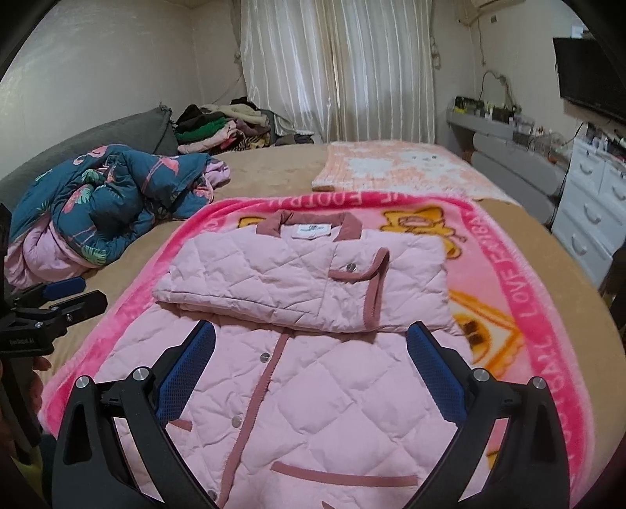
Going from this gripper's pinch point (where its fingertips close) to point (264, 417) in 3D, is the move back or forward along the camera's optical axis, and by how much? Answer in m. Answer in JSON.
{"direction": "forward", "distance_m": 0.083}

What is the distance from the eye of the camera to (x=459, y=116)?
1.843 m

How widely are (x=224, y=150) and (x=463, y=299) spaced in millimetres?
2057

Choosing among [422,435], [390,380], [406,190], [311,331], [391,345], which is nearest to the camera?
[422,435]

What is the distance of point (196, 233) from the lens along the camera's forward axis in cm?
65.5

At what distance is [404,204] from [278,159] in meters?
0.905

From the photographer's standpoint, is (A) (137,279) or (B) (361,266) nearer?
(B) (361,266)

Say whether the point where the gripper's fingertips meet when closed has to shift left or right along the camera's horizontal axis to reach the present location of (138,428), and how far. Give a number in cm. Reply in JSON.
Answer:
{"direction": "left", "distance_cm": 4.9}

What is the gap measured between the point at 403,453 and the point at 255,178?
43.51 inches

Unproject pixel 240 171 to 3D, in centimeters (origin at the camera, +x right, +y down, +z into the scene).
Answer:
(-38.5, -47.0, 121.9)

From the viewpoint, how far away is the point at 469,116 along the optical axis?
5.430 ft

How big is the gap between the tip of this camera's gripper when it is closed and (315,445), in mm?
158

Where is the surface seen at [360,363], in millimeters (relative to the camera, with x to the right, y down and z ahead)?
(59, 125, 259)

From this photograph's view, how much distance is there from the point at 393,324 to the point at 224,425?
0.775ft

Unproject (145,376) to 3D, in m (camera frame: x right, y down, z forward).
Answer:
(-0.058, 0.042, 0.062)

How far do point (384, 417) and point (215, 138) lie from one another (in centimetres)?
214.8

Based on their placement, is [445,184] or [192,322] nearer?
[192,322]

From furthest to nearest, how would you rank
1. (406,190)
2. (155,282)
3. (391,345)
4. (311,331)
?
(406,190), (155,282), (311,331), (391,345)

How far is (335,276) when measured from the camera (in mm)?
348

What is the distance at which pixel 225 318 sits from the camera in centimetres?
34.8

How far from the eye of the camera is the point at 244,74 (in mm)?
2041

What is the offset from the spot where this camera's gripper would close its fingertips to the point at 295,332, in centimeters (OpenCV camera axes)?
(-2.3, 6.7, 19.1)

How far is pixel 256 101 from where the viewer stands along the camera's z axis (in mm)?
2238

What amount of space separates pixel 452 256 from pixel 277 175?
832mm

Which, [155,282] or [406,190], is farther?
[406,190]

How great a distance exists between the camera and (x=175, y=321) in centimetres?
34.3

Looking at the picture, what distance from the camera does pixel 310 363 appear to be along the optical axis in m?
0.270
